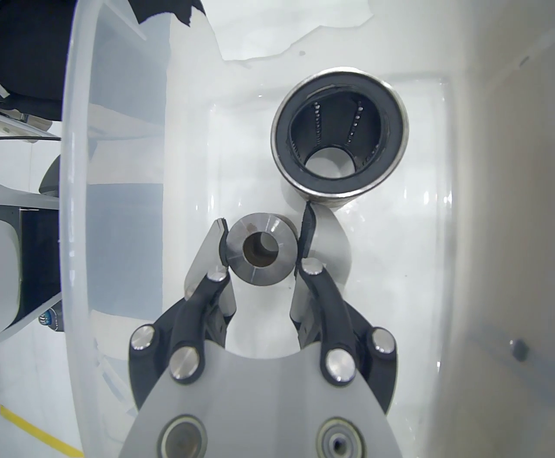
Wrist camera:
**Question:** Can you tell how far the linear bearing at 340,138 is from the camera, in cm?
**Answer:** It's about 12 centimetres away.

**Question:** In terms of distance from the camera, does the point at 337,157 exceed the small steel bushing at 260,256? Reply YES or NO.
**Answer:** YES

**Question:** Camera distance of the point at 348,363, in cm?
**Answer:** About 6 centimetres.

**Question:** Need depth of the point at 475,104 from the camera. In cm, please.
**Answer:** The camera is 11 centimetres from the point at 475,104.

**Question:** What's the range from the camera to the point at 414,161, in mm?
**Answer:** Approximately 131 millimetres.

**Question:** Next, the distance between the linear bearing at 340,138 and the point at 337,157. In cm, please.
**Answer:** Approximately 2 centimetres.

